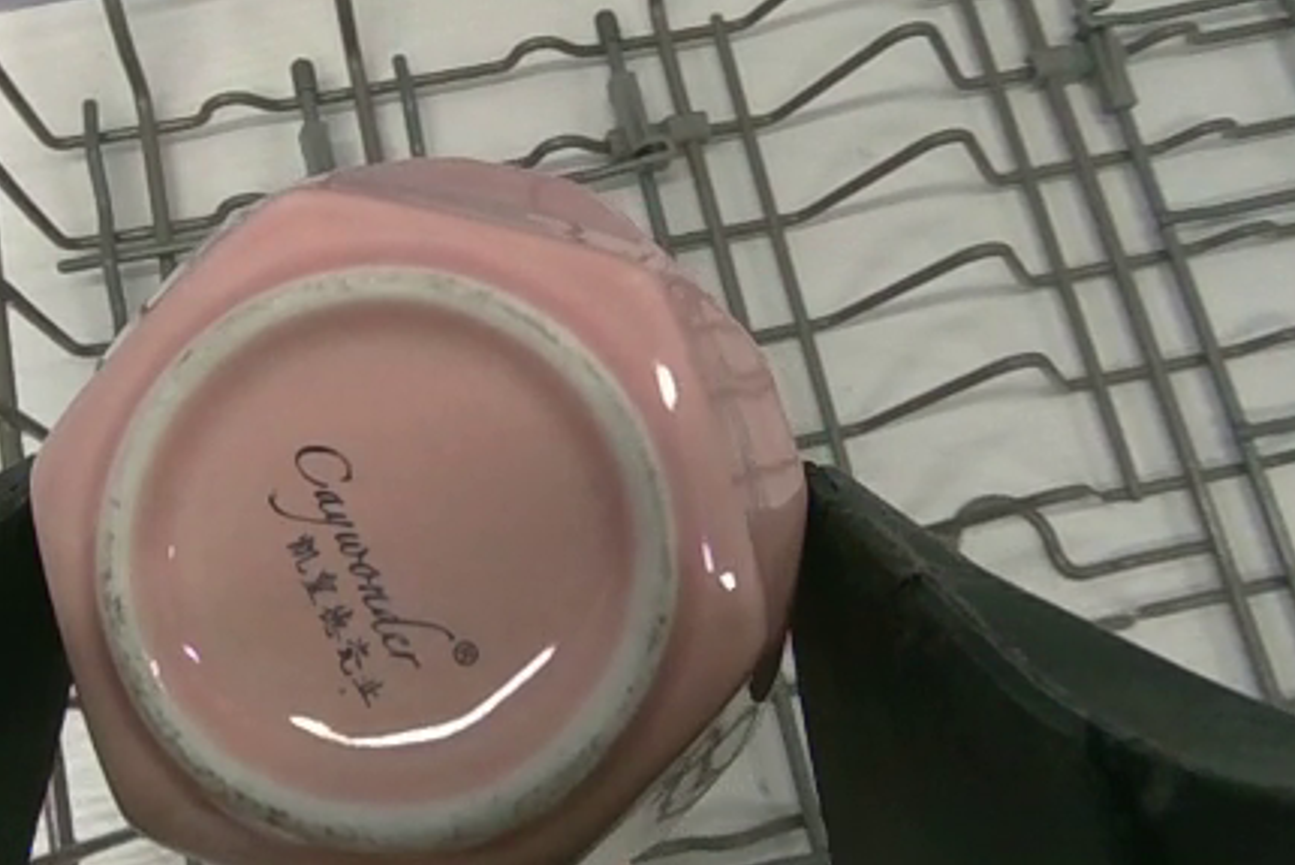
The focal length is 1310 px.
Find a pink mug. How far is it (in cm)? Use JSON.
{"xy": [414, 486], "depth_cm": 10.3}
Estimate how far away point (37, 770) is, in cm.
12.2
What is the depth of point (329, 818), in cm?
9.8
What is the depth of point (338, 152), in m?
0.354
